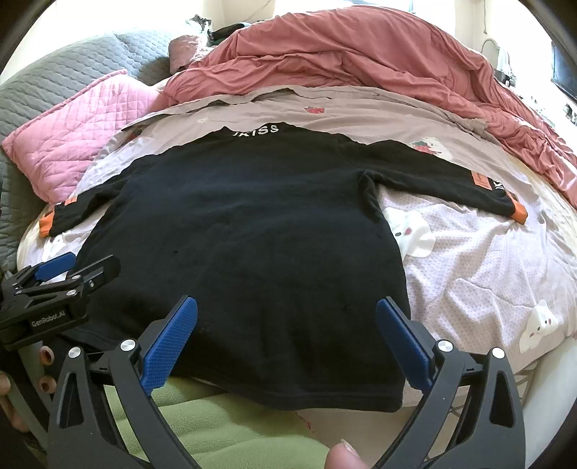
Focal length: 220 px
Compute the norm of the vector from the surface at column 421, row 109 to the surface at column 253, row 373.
73.7 cm

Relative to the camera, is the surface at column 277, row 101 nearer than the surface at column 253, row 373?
no

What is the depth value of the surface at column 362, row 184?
27.6 cm

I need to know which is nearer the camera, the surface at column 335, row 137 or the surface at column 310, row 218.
the surface at column 310, row 218

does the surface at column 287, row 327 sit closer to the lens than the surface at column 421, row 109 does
yes

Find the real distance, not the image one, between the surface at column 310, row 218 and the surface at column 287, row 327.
12.4 cm

